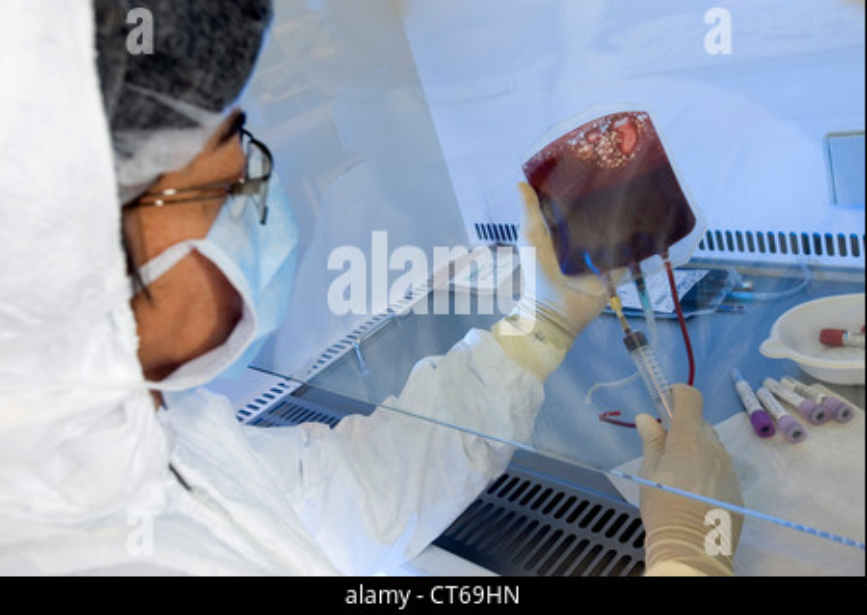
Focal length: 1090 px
In reality, the latex glove located at 546,299 is 106mm wide.
Checking the latex glove located at 546,299 against the eyeglasses, the one with less depth is the eyeglasses.
The width of the syringe is 18mm.
The Euclidean distance from the eyeglasses located at 226,187 to the syringe located at 646,363 measures 376mm.
